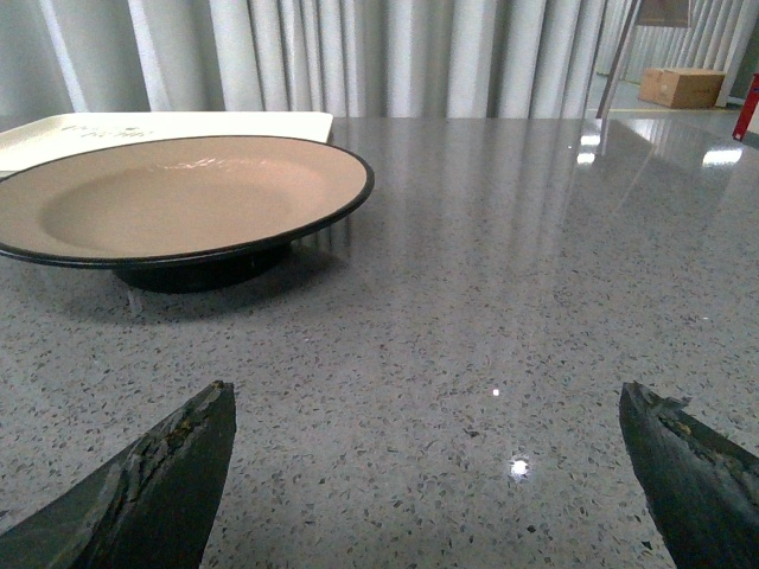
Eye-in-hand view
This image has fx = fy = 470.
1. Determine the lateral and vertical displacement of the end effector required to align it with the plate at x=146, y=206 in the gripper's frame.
left by 16.7 cm, then down by 4.1 cm
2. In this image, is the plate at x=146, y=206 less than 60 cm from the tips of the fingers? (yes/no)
yes
